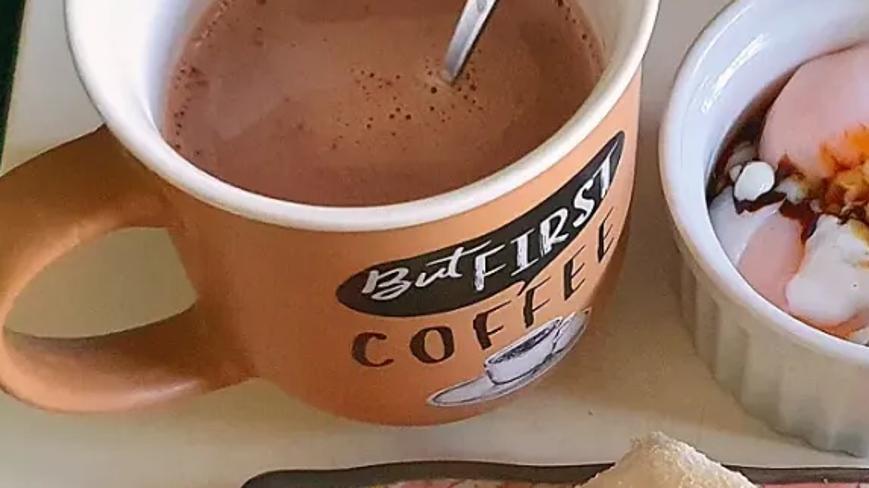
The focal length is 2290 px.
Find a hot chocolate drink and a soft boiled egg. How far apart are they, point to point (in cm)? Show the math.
Hot chocolate drink: pixel (375, 71), depth: about 41.8 cm
Soft boiled egg: pixel (856, 109), depth: about 43.8 cm
Difference across the image: about 9.0 cm
Depth difference = 43.8 - 41.8 = 2.0 cm
Distance = sqrt(difference across the image^2 + depth difference^2) = sqrt(9.0^2 + 2.0^2) = 9.2 cm
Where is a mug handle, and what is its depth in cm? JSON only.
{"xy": [35, 243], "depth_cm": 37.2}
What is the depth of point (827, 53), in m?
0.447
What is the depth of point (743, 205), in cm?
43.3
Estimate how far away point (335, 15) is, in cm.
42.6
